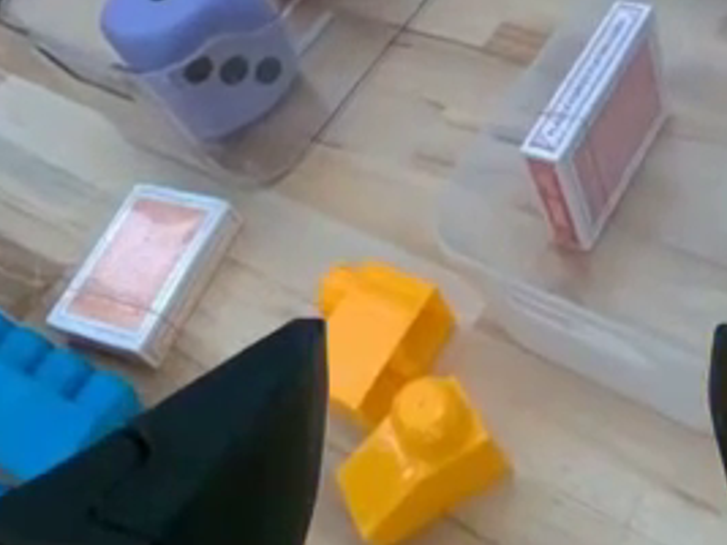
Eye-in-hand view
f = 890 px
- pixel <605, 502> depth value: 13.4in
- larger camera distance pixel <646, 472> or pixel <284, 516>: pixel <646, 472>
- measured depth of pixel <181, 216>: 18.8in
